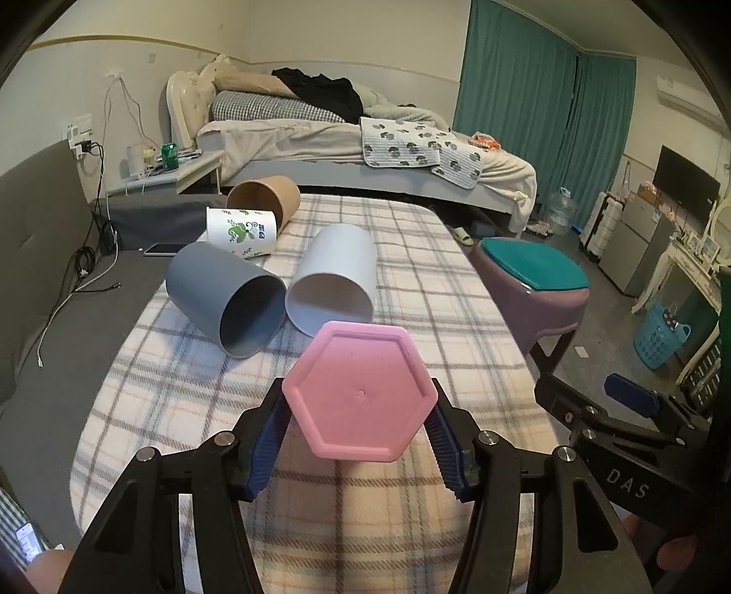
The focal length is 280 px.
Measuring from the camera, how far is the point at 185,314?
8.17 inches

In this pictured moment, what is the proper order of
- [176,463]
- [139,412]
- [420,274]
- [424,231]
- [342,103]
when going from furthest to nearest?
[342,103], [424,231], [420,274], [139,412], [176,463]

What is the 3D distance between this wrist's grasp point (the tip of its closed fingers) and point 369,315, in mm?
96

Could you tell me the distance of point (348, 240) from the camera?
243 mm

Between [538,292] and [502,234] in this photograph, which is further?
[502,234]

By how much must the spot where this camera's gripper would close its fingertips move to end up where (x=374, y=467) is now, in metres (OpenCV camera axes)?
(0.013, 0.065, 0.033)

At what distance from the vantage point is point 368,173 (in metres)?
1.313

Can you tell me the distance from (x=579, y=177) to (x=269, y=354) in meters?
3.902

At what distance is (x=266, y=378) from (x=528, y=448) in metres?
0.217

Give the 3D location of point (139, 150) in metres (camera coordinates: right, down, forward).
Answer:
(-0.898, -0.681, 0.764)

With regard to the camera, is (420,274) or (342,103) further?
(342,103)

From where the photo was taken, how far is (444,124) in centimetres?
150.7

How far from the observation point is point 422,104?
219.3 cm

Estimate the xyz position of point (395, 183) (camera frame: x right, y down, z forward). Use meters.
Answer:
(0.216, -0.680, 1.358)

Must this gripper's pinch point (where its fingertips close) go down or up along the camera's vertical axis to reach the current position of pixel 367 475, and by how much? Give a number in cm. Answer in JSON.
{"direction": "down", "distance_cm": 6.9}

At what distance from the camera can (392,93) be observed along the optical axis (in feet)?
6.925

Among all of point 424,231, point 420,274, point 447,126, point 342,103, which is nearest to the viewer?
point 420,274

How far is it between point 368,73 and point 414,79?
455mm

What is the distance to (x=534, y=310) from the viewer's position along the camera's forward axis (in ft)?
1.499

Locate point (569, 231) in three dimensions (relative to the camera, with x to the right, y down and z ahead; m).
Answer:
(2.244, -0.851, 2.228)

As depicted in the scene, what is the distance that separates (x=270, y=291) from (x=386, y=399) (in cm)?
17.4

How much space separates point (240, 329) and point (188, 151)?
1.373 m

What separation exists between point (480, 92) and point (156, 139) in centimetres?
296.8

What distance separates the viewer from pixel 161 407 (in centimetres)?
16.9

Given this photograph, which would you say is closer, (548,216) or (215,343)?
(215,343)

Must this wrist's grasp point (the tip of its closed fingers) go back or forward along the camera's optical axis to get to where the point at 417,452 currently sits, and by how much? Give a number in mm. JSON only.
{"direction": "forward", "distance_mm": 43}

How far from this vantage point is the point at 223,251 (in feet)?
0.713
